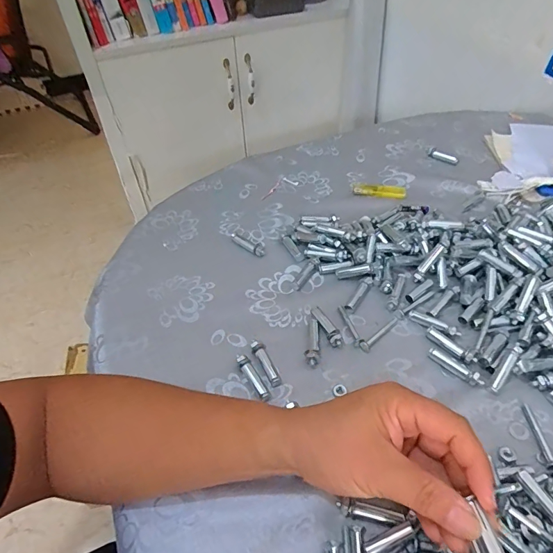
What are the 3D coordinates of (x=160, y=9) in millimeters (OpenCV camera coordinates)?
(-288, -665, 991)

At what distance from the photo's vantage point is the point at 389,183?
2.051ft

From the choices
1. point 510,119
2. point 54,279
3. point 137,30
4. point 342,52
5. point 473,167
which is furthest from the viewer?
point 54,279

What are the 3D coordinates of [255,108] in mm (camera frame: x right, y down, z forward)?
(-67, -533, 1263)

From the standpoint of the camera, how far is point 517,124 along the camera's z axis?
28.19 inches

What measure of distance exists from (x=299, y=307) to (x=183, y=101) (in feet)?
3.237

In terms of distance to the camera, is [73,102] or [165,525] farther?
[73,102]

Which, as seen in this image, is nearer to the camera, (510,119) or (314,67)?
(510,119)

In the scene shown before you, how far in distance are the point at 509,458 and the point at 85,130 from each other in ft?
7.849

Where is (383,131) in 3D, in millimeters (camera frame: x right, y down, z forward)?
(194, -264, 726)

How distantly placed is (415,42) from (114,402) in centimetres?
121.7

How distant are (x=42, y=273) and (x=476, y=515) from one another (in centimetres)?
164.1

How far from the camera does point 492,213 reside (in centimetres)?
54.7

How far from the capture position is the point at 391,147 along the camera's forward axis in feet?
2.244

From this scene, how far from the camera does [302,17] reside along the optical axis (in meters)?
1.129

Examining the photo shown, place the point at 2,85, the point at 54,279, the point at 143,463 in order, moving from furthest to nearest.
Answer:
1. the point at 2,85
2. the point at 54,279
3. the point at 143,463

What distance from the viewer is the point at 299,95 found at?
126.4 cm

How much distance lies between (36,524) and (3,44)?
1.928 meters

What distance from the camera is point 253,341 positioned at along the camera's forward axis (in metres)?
0.431

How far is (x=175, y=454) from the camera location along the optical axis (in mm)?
292

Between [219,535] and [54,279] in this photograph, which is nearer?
[219,535]

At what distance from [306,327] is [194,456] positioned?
18.9 cm

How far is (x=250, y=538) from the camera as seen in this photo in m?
0.309
